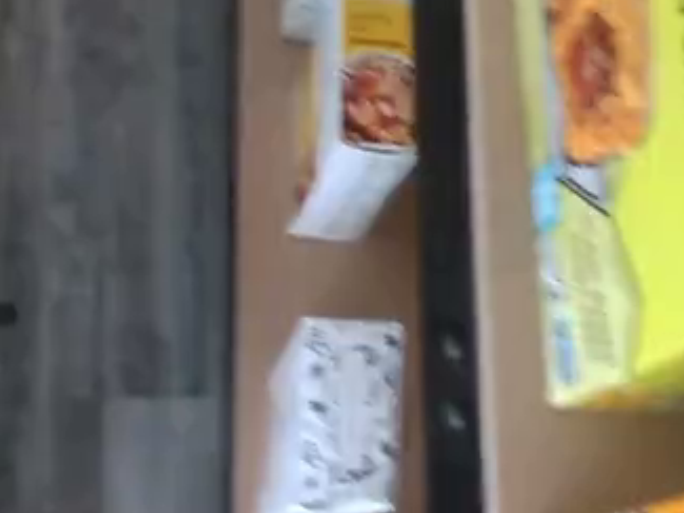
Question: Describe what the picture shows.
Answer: A blurry, sideways view of packaged goods on brown shelf-like surfaces with a dark strip between them, beside a grey wood-look floor.

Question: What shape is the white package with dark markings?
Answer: Rectangular, like a block

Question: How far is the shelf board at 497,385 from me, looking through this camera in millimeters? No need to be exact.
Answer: 331 mm

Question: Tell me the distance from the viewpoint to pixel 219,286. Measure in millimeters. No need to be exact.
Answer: 1087 mm

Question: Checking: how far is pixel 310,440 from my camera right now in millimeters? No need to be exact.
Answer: 792 mm

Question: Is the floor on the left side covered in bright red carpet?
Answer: No, the floor on the left is grey and looks like wood planks.

